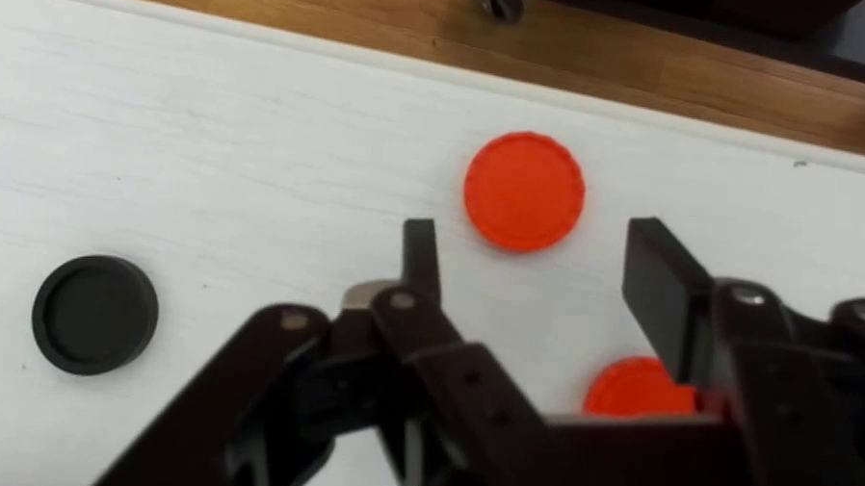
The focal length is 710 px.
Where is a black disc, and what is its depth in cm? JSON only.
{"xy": [96, 315], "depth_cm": 18.6}
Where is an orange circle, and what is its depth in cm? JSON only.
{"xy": [524, 191], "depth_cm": 18.6}
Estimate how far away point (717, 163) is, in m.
0.187
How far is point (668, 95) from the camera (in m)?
0.813
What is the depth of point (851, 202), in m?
0.183
